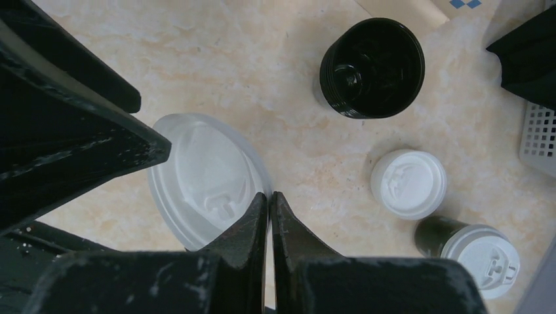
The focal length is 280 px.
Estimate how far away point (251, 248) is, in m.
0.077
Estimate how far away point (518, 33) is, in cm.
35.7
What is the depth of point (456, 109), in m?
0.409
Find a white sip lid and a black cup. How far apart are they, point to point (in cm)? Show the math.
White sip lid: at (477, 246), depth ≈ 32.5 cm
Black cup: at (371, 75), depth ≈ 32.7 cm
Difference across the image ≈ 23.4 cm
Depth difference = 32.7 - 32.5 = 0.2 cm
Distance = sqrt(difference across the image^2 + depth difference^2) = sqrt(23.4^2 + 0.2^2) = 23.4 cm
